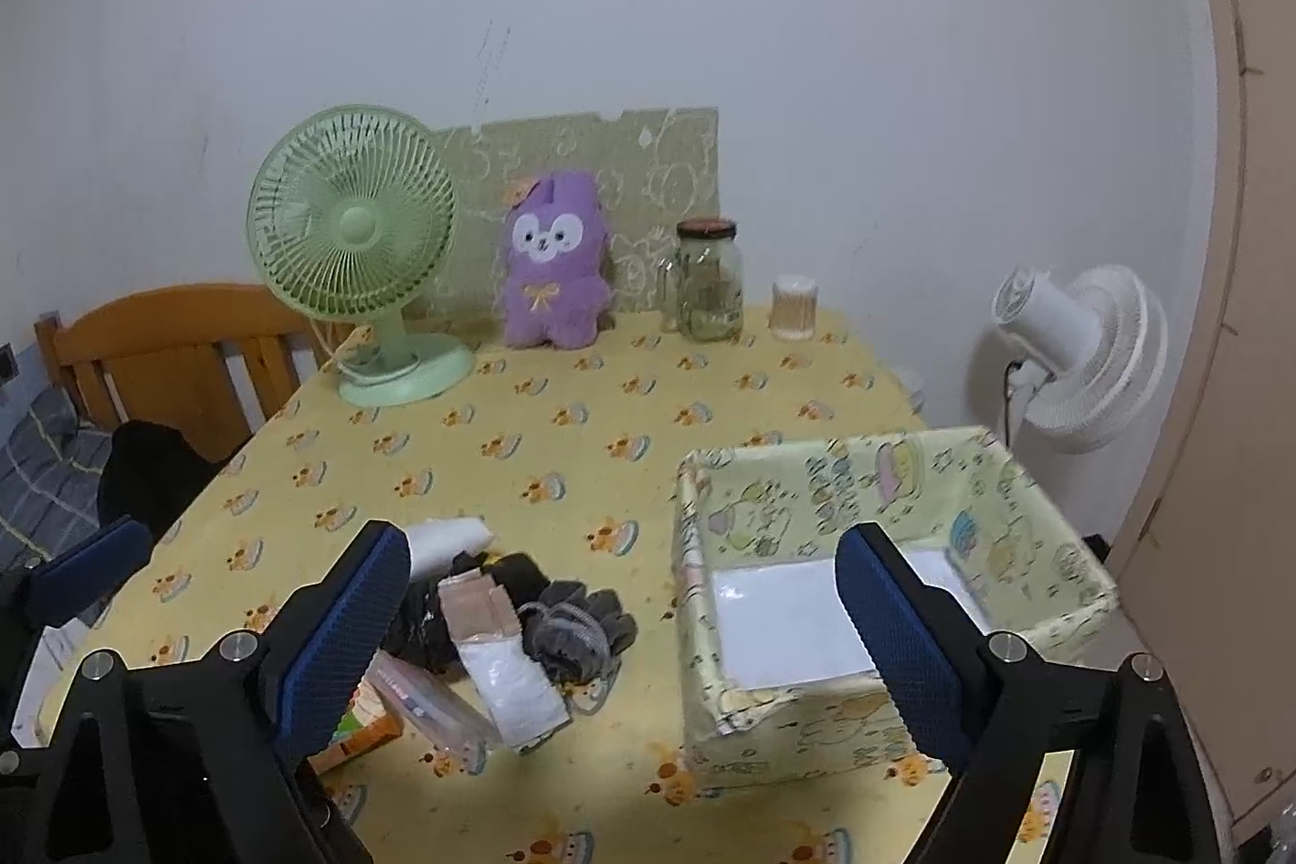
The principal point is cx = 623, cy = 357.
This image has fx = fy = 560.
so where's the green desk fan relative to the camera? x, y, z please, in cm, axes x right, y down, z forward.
[-24.4, -15.1, 45.8]

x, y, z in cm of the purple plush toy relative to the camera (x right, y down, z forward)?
[-7.7, -9.5, 67.0]

